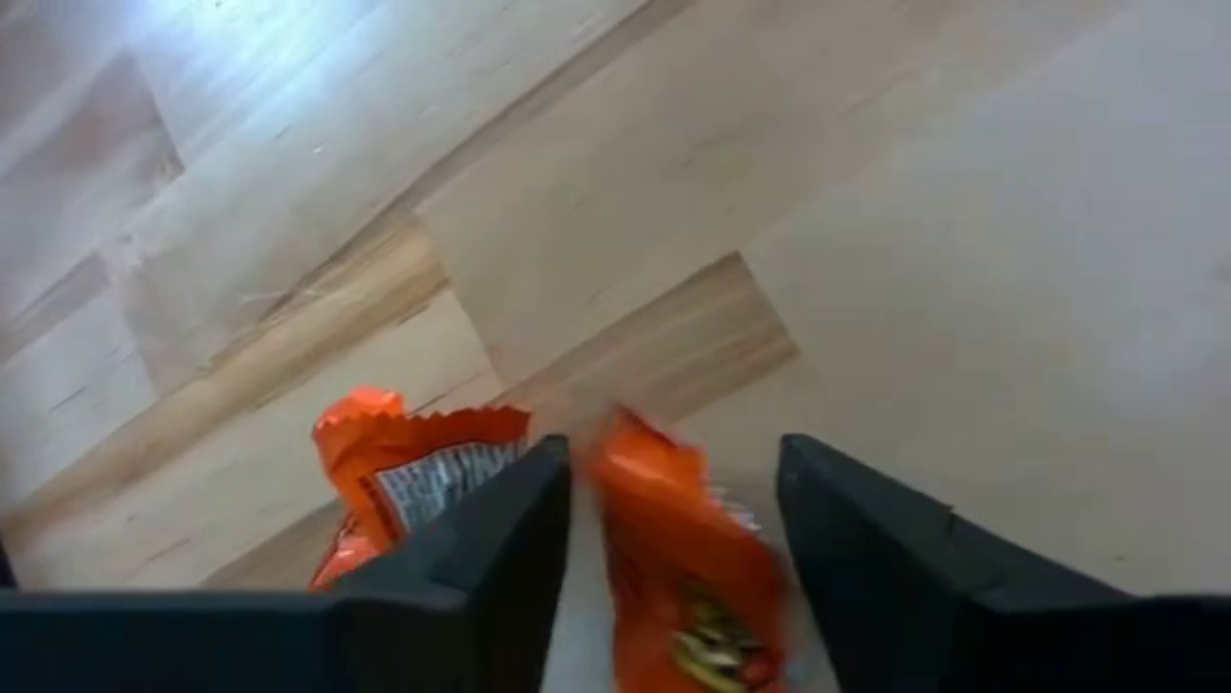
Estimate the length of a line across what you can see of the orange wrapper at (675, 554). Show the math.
Real size ≈ 2.4 cm
Opposite edges: (608, 563), (764, 544)
Size in pixels = √((764 − 608)² + (563 − 544)²) = 157 px
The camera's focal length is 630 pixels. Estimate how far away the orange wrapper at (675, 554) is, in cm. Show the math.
Distance = focal length × real size / size in pixels = 630 × 2.4 / 157 = 9.6 cm
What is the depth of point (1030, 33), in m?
0.097
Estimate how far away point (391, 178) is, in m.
0.129
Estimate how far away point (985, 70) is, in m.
0.098
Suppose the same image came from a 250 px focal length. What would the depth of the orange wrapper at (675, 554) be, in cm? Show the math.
Distance = focal length × real size / size in pixels = 250 × 2.4 / 157 = 3.8 cm
